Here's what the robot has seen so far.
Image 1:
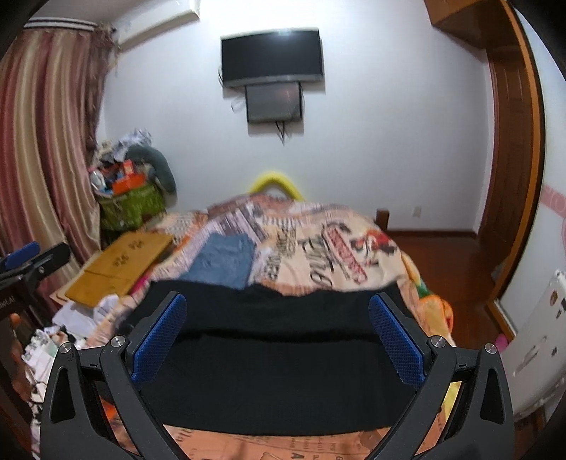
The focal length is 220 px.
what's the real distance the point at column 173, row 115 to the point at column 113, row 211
0.91 m

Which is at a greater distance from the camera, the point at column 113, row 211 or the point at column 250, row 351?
the point at column 113, row 211

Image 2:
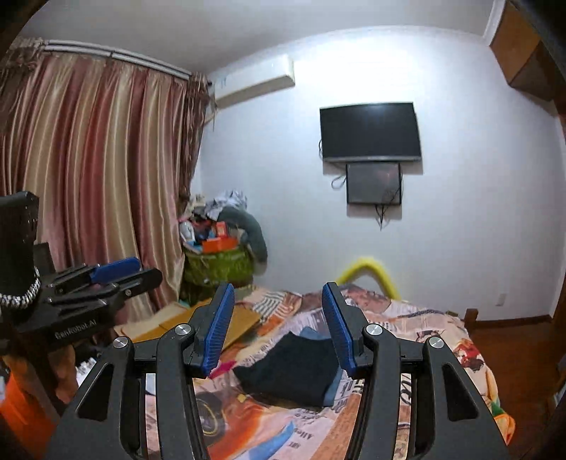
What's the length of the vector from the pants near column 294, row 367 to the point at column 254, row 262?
1.53 m

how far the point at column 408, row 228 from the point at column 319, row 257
0.73 m

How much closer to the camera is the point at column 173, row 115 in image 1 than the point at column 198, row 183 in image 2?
0.73 m

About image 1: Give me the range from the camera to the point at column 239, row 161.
1.61 m

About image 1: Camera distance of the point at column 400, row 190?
1.58 m

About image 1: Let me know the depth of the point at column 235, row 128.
1.50 m

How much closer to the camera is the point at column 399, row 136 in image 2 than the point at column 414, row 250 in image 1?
0.32 m

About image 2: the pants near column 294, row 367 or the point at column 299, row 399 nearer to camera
the point at column 299, row 399

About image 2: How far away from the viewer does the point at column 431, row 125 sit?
1.13 m

